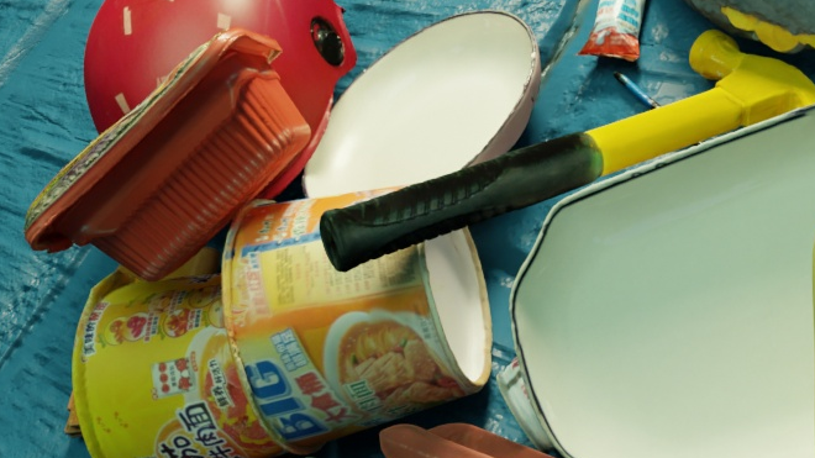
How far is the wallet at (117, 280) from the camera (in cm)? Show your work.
Edges: (216, 250), (64, 431)
Physical span ≈ 17.0 cm
Span in pixels = √((216 - 64)² + (431 - 250)²) = 236 px
Focal length ≈ 1130 px
Distance from the camera = focal length · physical span / span in pixels = 1130 · 17.0 / 236 = 81.4 cm
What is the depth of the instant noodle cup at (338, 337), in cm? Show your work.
Edges: (224, 320), (490, 320)
Physical span ≈ 15.3 cm
Span in pixels = 490 - 224 = 266 px
Distance from the camera = focal length · physical span / span in pixels = 1130 · 15.3 / 266 = 65.0 cm
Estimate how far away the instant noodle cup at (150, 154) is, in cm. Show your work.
Edges: (34, 249), (269, 38)
Physical span ≈ 18.7 cm
Span in pixels = √((269 - 34)² + (249 - 38)²) = 316 px
Distance from the camera = focal length · physical span / span in pixels = 1130 · 18.7 / 316 = 66.9 cm
